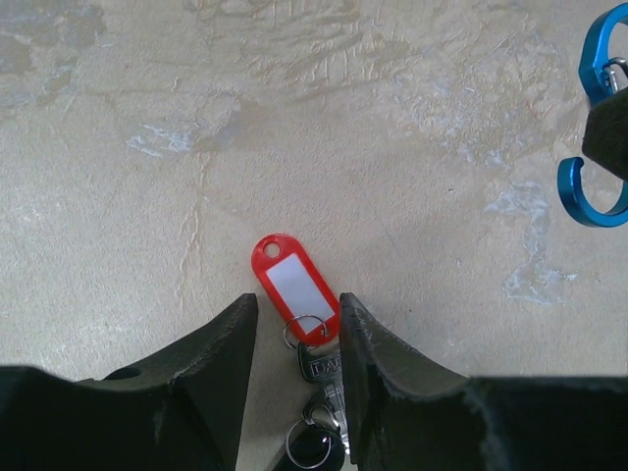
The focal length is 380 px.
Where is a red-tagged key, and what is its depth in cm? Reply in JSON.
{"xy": [297, 289], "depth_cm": 15.5}
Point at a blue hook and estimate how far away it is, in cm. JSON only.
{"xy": [596, 63], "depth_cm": 8.2}
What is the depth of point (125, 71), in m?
0.15
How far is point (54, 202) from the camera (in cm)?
14.4
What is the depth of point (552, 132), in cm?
18.2
